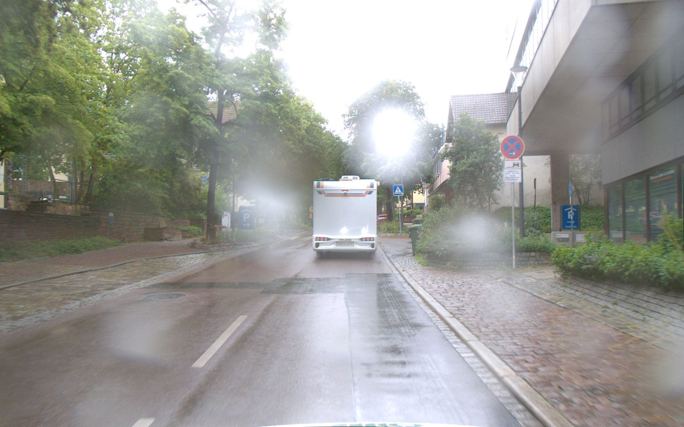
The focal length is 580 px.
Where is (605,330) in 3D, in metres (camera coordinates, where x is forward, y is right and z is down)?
(7.22, 3.24, 1.44)

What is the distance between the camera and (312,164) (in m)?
53.8

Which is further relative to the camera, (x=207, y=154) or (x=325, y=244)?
(x=207, y=154)

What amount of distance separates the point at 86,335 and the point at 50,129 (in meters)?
12.1

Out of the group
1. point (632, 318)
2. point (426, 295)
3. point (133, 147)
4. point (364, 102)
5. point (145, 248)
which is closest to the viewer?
point (632, 318)

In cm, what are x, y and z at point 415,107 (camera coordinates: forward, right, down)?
(4720, 559, -802)

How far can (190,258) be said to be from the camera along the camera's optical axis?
20.9 metres

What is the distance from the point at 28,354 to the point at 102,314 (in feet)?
8.39

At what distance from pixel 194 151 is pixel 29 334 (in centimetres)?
2030

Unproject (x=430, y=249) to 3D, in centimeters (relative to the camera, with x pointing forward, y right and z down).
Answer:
(1617, 232, 105)

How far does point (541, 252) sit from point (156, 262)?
1233 cm

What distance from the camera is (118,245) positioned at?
23.9 metres

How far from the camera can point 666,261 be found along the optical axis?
25.0 feet

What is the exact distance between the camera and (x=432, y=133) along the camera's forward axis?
46.4 m

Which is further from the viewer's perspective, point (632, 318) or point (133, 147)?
point (133, 147)

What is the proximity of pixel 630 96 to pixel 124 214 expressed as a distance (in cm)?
2155

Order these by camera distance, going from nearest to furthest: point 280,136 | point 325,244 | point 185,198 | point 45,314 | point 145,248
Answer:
point 45,314
point 325,244
point 145,248
point 280,136
point 185,198

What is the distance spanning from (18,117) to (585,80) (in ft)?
57.2

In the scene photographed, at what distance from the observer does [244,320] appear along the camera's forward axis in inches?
328

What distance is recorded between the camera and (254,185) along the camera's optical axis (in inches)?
1327

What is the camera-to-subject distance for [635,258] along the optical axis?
837cm

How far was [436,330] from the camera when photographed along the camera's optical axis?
7.55m

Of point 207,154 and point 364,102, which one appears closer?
point 207,154
